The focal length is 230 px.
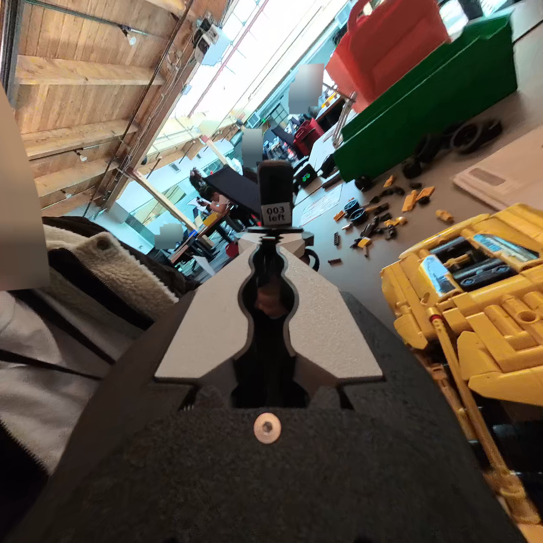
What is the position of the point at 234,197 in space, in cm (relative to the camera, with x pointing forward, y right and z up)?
(115.1, -18.9, 37.2)

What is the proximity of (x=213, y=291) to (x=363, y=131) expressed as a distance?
1.582 feet

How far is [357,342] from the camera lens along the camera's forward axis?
73mm

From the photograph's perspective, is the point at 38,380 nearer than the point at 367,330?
No

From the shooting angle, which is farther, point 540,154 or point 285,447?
point 540,154

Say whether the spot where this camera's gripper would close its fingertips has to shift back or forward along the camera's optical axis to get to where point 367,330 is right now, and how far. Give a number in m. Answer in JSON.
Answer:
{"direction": "back", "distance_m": 0.074}

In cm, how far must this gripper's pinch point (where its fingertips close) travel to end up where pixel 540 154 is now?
31.2

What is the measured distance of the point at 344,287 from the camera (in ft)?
1.04

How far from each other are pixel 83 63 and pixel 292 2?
157.50 inches

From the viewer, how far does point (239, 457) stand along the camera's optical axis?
0.04m

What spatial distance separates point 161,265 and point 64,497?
428 millimetres

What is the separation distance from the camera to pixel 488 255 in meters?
0.15

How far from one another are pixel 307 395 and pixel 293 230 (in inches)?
7.12

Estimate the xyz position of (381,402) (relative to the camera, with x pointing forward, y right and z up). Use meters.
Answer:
(0.058, 0.028, -0.033)

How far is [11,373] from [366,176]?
0.60 meters

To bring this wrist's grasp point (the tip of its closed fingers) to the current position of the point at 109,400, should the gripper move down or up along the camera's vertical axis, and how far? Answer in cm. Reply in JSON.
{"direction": "down", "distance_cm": 4.8}

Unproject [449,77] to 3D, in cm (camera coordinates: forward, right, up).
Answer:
(36.1, 28.1, 30.7)

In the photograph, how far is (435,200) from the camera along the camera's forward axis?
311 millimetres

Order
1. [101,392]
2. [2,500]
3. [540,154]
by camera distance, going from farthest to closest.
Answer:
[540,154], [2,500], [101,392]

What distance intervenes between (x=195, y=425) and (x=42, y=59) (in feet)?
15.52

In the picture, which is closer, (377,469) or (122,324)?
(377,469)

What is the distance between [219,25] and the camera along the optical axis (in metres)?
3.74

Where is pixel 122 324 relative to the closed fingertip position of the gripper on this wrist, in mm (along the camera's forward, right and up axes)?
(171, -211, -90)

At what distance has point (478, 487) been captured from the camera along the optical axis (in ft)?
0.15

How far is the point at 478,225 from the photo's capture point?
17.5cm

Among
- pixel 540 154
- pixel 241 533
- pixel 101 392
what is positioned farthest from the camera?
pixel 540 154

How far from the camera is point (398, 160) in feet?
1.52
